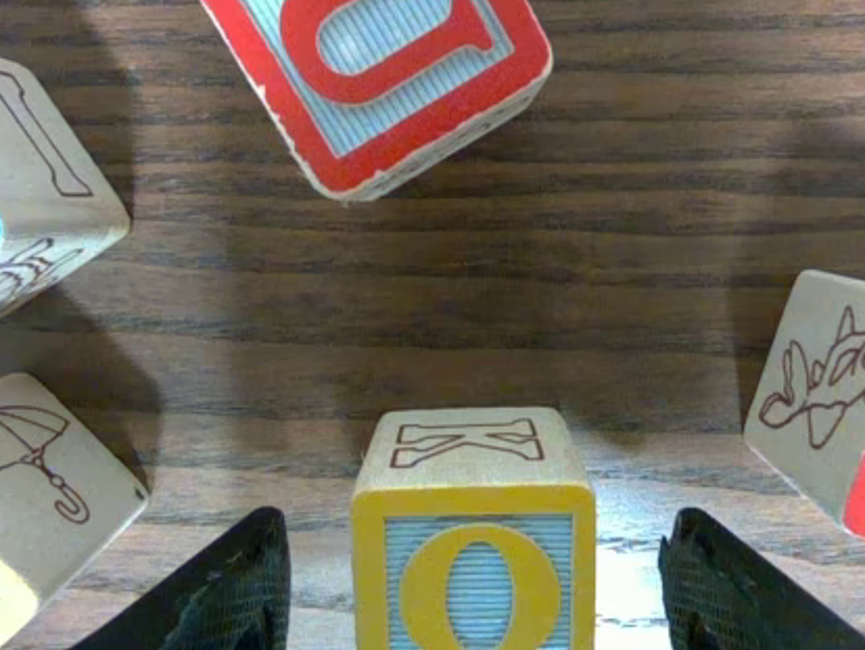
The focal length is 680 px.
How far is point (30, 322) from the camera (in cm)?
10.7
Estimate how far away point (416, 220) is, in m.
0.10
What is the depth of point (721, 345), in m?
0.11
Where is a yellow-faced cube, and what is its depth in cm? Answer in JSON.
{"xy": [473, 513], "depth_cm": 8.0}
